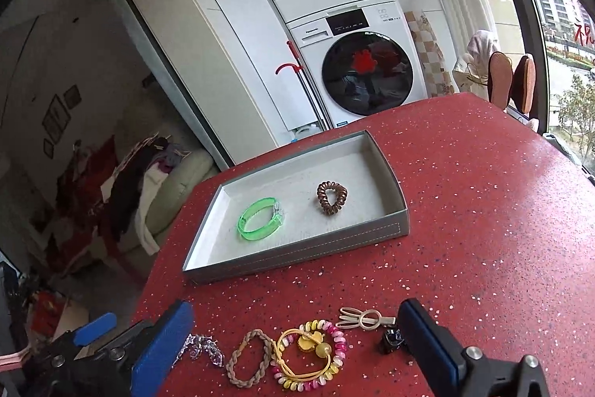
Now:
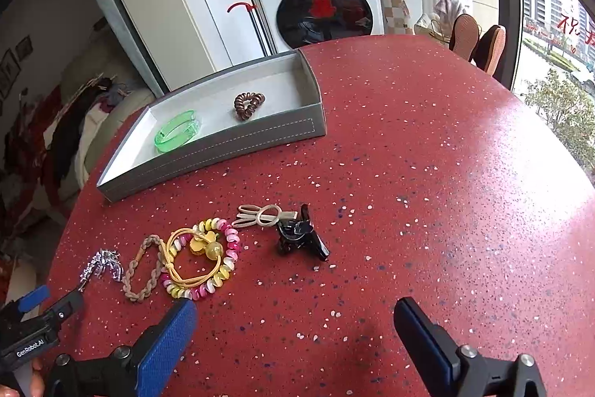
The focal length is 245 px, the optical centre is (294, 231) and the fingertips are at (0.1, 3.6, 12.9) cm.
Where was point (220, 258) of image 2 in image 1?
[330, 357]
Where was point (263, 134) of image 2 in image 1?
[355, 238]
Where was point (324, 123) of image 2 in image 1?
[409, 225]
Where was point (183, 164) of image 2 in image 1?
[278, 261]
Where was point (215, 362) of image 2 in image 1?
out of view
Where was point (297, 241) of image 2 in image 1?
[398, 345]
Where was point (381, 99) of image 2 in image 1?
[450, 187]
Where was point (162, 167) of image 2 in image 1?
[256, 263]
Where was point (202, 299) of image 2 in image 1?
[313, 389]
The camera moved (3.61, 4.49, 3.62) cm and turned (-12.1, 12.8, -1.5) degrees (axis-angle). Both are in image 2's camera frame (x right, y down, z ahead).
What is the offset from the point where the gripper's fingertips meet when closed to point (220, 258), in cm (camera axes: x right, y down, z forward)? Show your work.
Same point in image 1: (330, 357)
Lens distortion: too large to triangulate
Depth ~ 16.6 cm
Right of the camera ~ -5.2 cm
Down from the camera ~ 1.9 cm
From the fingertips = (right, down, depth) - fingertips = (-5.2, 1.9, 16.6) - (0.1, 3.6, 12.9) = (-5.3, -1.7, 3.7) cm
Would closing now pinch that exact spot? no
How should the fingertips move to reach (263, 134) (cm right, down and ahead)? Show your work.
Same point in image 1: (355, 238)
Lens distortion: too large to triangulate
Depth ~ 21.4 cm
Right of the camera ~ -2.9 cm
Down from the camera ~ -9.0 cm
From the fingertips = (right, down, depth) - fingertips = (-2.9, -9.0, 21.4) - (0.1, 3.6, 12.9) = (-3.0, -12.6, 8.5) cm
Would closing now pinch that exact spot? no
